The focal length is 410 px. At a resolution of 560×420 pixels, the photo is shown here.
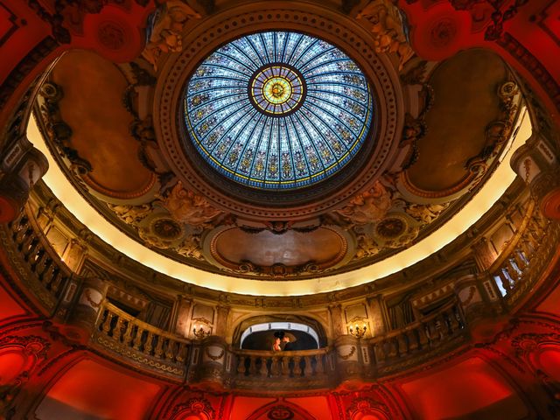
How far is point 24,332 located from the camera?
9.34 m

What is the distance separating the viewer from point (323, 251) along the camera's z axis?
50.1ft

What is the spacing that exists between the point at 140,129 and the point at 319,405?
9.62 metres

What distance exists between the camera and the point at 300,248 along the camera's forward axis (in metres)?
15.3

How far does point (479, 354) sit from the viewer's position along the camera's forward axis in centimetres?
1023

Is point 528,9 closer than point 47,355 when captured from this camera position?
Yes

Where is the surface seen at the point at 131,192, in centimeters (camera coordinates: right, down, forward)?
(-481, -58, 1314)

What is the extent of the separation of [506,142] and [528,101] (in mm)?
4580

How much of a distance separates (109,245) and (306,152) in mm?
7402

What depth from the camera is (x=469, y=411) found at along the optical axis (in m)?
11.2

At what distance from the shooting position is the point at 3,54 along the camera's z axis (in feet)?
18.9

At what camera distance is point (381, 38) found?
9664 millimetres

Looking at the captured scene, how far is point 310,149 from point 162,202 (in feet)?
18.0

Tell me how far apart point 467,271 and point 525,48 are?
8165 millimetres

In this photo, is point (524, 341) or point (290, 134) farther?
point (290, 134)

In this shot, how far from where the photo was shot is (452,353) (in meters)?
10.3

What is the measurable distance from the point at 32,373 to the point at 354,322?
31.2 ft

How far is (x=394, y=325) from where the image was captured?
13.4 meters

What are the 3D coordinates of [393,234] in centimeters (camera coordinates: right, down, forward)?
(405, 89, 1448)

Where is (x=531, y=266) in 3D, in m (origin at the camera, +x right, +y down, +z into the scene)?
(5.52, 1.24, 8.90)

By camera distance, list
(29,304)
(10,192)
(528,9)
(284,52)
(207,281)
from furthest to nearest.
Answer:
1. (207,281)
2. (284,52)
3. (29,304)
4. (10,192)
5. (528,9)

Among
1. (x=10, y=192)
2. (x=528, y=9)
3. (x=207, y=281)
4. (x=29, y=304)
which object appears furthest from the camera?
(x=207, y=281)
